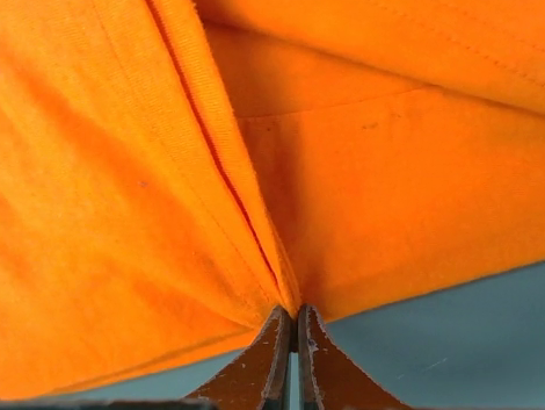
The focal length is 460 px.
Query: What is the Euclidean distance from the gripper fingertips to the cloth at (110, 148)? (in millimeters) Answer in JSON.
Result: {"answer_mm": 85}
